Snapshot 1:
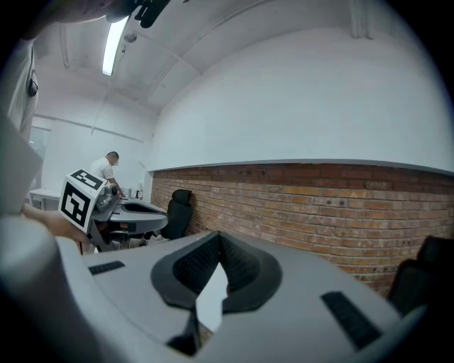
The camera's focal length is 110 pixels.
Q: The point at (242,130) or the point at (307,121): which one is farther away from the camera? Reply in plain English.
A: Farther: the point at (242,130)
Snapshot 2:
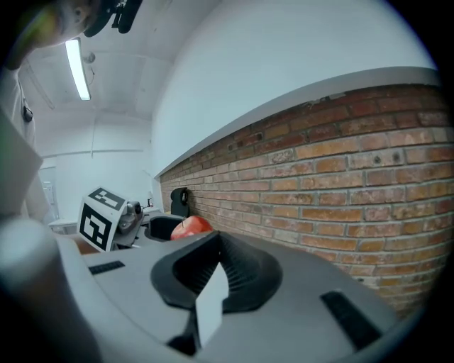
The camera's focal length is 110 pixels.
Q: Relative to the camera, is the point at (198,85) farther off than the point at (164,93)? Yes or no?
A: No
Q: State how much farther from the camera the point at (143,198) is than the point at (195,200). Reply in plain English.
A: Just about 0.96 meters.
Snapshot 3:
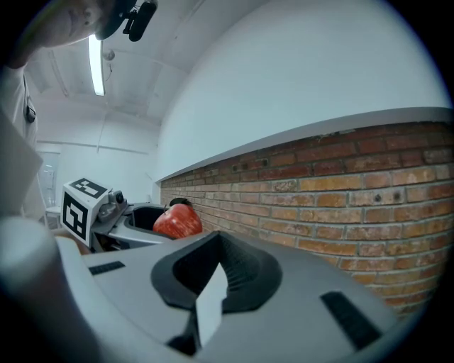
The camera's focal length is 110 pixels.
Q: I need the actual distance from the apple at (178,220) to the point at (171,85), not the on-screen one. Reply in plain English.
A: Looks like 2.25 meters.
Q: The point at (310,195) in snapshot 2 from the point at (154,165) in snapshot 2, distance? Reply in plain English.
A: They're about 2.11 meters apart.
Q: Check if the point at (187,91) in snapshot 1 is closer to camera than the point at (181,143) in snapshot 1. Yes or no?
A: No
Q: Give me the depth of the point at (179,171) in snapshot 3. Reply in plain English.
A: 0.95 meters or so.
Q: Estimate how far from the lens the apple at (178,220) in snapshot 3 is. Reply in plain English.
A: It's 0.14 meters away.
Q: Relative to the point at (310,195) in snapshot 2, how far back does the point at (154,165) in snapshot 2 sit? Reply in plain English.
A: The point at (154,165) in snapshot 2 is farther by 1.37 meters.
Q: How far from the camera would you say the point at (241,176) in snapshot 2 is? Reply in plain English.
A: That's 0.56 meters.
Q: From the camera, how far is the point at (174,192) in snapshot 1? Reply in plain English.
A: That's 1.21 meters.
